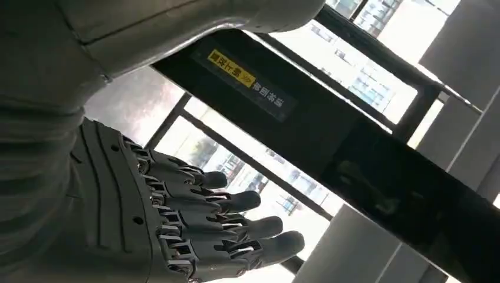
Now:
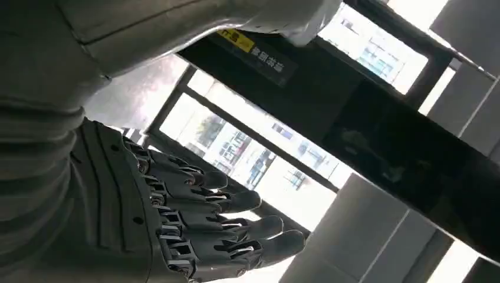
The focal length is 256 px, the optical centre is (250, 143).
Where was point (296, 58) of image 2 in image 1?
[296, 94]
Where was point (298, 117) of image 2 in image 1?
[296, 151]
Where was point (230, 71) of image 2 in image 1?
[231, 104]
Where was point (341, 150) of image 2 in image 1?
[338, 184]
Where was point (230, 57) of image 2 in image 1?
[232, 91]
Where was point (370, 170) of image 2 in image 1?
[367, 205]
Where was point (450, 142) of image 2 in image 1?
[443, 178]
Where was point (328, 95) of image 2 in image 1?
[326, 130]
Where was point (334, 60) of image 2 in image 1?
[332, 97]
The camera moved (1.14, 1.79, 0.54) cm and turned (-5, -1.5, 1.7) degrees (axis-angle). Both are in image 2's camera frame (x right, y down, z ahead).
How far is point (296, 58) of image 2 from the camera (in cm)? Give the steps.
Same point in image 1: (296, 94)
Lens distortion: small
With the camera's turn undone = (296, 94) rotated by (5, 1.5, -1.7) degrees = (302, 69)
Shift in y = 69 - 58 = 11 px
Pixels from centre = 69 - 143 = -74 px
Depth = (focal length · move down - pixels from centre · move ahead) / shift = (256 · 1.79 - (-74) · 0.54) / 11 = (458.24 - (-39.96)) / 11 = 498.2 / 11 = 45.3 cm
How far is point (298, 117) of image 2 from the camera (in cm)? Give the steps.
Same point in image 1: (296, 151)
Lens distortion: small
With the camera's turn undone = (296, 151) rotated by (5, 1.5, -1.7) degrees = (303, 127)
Shift in y = 127 - 117 = 10 px
Pixels from centre = 127 - 143 = -16 px
Depth = (focal length · move down - pixels from centre · move ahead) / shift = (256 · 1.79 - (-16) · 0.54) / 10 = (458.24 - (-8.64)) / 10 = 466.88 / 10 = 46.7 cm
